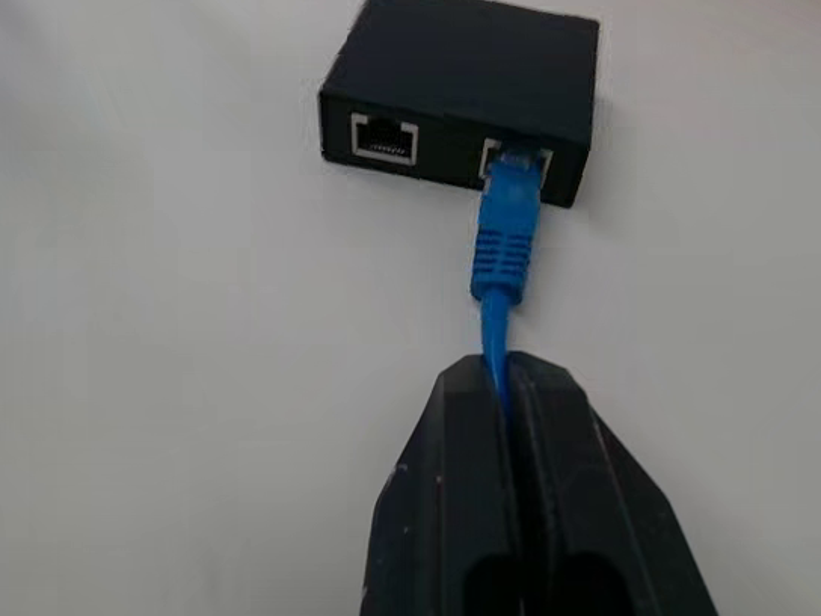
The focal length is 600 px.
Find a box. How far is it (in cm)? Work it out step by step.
Location: (467, 85)
Edges: (332, 65), (592, 116)
Size in pixels = √((592 − 332)² + (116 − 65)²) = 265 px
Actual size ≈ 5.7 cm
Depth = focal length × actual size ÷ size in pixels = 600 × 5.7 ÷ 265 = 12.9 cm
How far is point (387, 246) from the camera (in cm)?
12.6
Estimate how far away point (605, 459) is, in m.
0.067
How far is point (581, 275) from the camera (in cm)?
12.6
